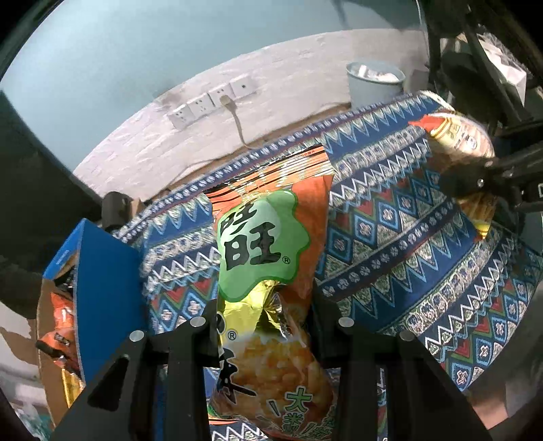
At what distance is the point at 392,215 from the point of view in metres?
0.231

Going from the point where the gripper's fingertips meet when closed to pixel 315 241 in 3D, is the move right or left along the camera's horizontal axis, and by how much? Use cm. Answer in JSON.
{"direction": "right", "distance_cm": 1.9}

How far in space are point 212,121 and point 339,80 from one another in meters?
0.597

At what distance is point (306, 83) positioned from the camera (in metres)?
0.719

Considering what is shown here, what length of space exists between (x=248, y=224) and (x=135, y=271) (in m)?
0.277

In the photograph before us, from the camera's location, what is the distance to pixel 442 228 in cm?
20.0

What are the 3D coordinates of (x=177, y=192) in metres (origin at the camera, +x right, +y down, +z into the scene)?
(-0.145, -0.056, 0.302)

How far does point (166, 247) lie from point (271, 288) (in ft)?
0.797

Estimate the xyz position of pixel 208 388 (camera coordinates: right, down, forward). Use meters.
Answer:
(-0.066, 0.169, 0.166)

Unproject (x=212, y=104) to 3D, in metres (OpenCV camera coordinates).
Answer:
(-0.221, -0.476, 0.681)

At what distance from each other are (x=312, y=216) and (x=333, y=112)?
102.9 centimetres

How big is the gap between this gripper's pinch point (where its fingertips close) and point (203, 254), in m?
0.151

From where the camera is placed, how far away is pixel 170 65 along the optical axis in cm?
47.9

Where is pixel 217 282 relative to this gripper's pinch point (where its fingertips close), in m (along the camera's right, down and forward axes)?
(-0.062, 0.029, 0.104)

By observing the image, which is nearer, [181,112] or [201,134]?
[181,112]

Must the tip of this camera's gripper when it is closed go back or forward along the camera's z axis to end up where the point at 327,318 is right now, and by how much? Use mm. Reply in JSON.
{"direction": "back", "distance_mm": 50}

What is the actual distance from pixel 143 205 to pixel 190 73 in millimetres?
636

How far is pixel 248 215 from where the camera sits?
0.292 ft

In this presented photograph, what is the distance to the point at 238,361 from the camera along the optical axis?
0.061 m

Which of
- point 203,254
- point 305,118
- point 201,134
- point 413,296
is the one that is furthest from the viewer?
point 305,118

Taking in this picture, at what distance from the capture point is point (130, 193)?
83.1 centimetres

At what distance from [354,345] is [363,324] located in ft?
0.489

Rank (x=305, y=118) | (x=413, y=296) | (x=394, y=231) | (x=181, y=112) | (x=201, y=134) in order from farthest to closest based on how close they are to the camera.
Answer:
(x=305, y=118) > (x=201, y=134) > (x=181, y=112) > (x=394, y=231) > (x=413, y=296)

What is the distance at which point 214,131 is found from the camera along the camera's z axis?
31.06 inches

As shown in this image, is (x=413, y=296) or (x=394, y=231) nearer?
(x=413, y=296)

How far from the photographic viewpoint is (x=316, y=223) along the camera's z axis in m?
0.088

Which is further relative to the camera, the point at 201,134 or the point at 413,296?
the point at 201,134
